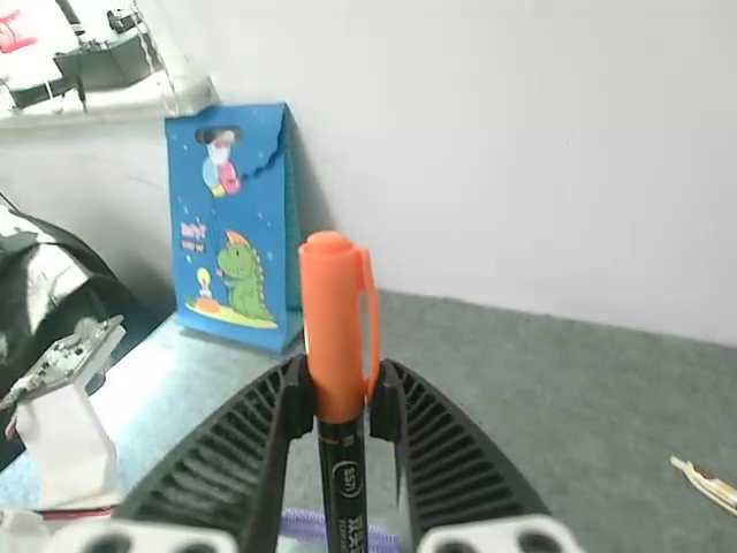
[INFO] orange marker (x, y): (336,312)
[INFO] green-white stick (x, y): no green-white stick in this image
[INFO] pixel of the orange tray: not found
[INFO] the surface at (33,136) range from camera (centimeters): 85.6
[INFO] farther from camera (the surface at (344,25) vs the surface at (484,333)): surface at (484,333)
[INFO] wall position in the image: (518,138)
